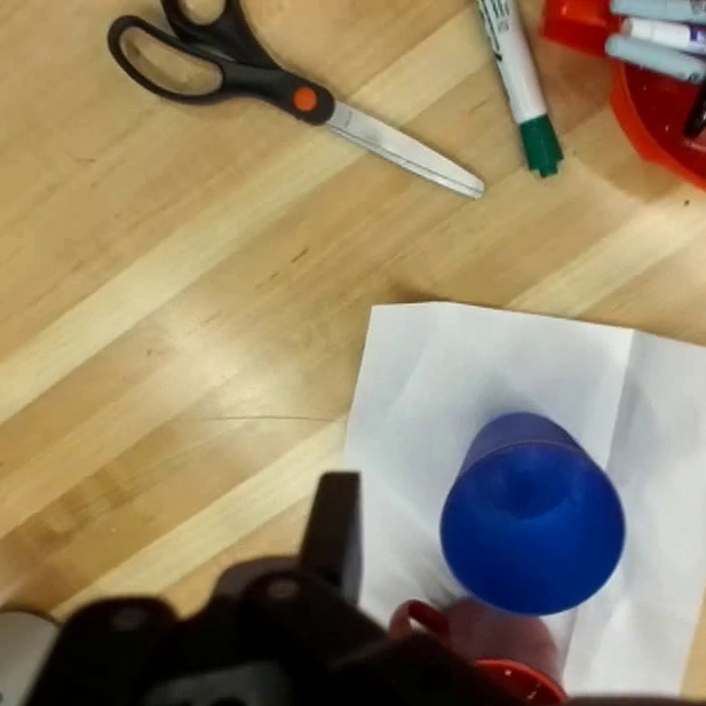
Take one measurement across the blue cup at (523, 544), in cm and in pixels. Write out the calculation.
True size ~ 7.9 cm
Opposite edges: (493, 606), (575, 442)
Size in pixels = sqrt((575 - 493)**2 + (606 - 442)**2) = 183 px
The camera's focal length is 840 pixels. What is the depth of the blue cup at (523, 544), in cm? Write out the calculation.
Distance from the camera = focal length * true size / size in pixels = 840 * 7.9 / 183 = 36.3 cm
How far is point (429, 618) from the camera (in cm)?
44.4
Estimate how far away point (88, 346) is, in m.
0.467
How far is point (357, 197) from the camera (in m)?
0.437
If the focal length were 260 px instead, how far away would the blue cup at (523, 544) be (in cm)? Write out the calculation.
Distance from the camera = focal length * true size / size in pixels = 260 * 7.9 / 183 = 11.2 cm
